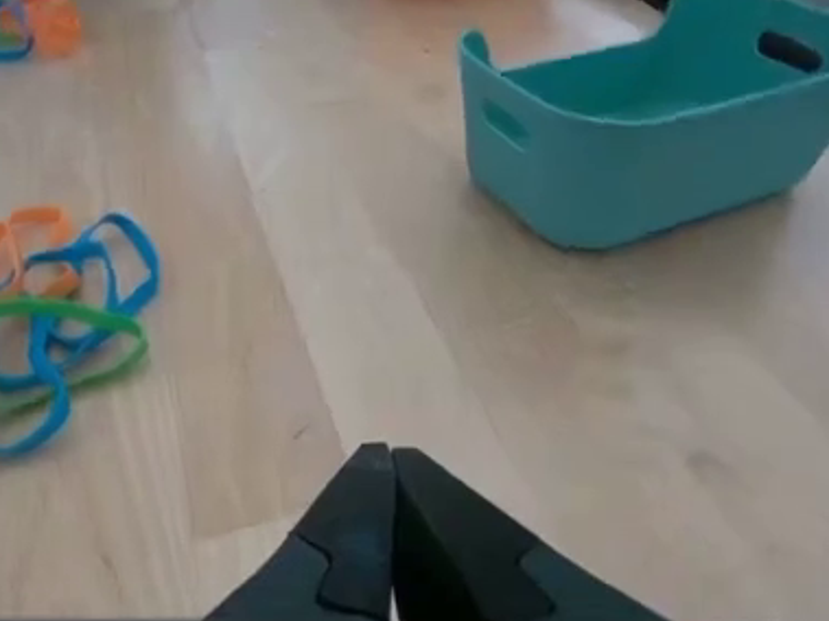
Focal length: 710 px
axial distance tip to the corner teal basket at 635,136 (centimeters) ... 14.4
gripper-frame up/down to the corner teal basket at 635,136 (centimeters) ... up 4.0
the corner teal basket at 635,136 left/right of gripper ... right
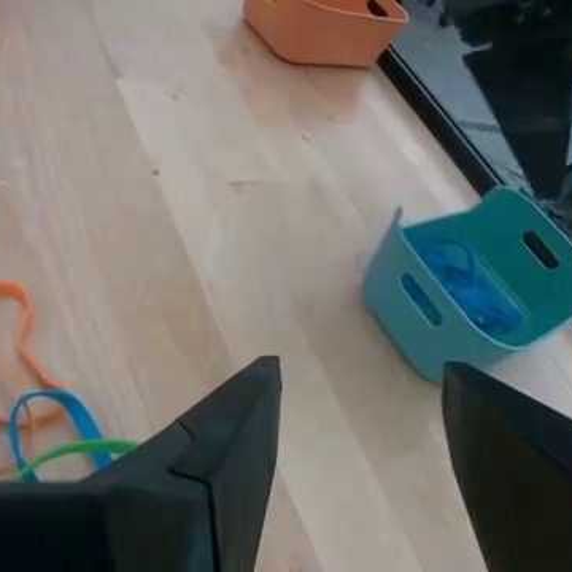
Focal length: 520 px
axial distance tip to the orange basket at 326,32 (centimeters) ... 40.6
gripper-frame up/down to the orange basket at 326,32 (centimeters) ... up 10.8
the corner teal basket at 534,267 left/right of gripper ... right
